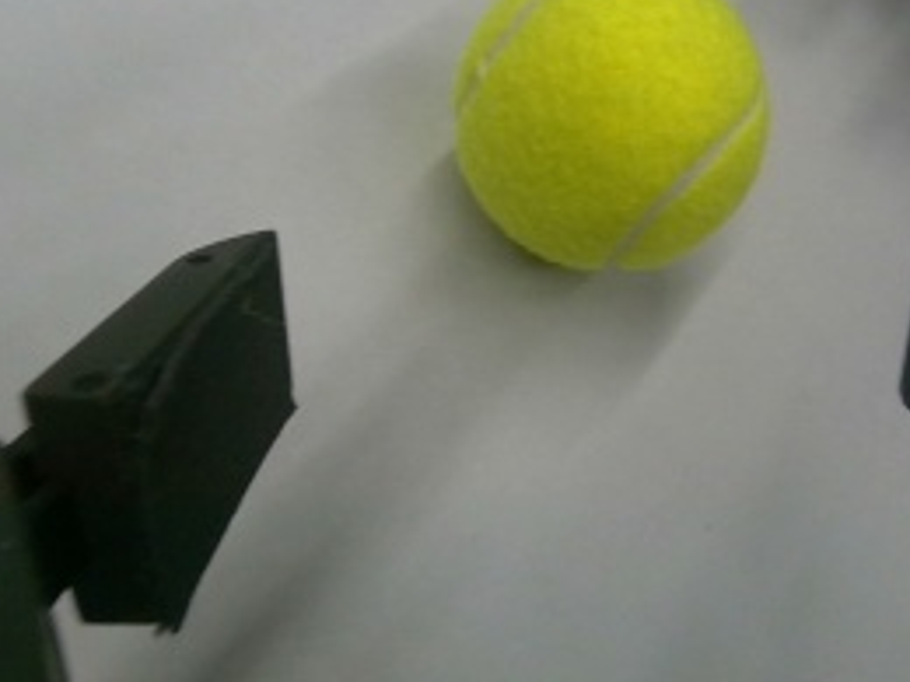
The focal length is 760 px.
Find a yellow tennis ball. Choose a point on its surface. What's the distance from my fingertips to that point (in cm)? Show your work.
Where the fingertips would meet: at (587, 306), depth ≈ 11.2 cm
Yellow tennis ball: at (614, 103), depth ≈ 13.2 cm
Ahead = object depth - fingertip depth = 13.2 - 11.2 = 2.0 cm
Right of the fingertips ≈ 0.7 cm
Down from the fingertips ≈ -3.4 cm
Total distance = sqrt(ahead^2 + right^2 + down^2) = sqrt(2.0^2 + 0.7^2 + (-3.4)^2) = 4.0 cm
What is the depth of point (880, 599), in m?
0.17
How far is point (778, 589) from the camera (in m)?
0.16
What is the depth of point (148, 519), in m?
0.07
